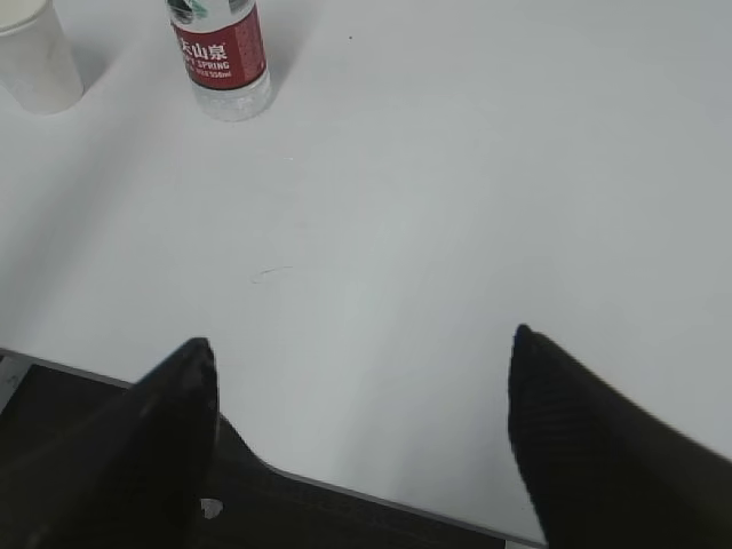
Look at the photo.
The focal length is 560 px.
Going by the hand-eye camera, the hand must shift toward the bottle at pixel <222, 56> up.
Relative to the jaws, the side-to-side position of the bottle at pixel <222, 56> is 9.7 centimeters to the left.
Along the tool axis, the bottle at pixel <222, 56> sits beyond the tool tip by 34.1 centimeters.
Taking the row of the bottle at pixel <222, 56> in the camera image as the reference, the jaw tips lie below it.
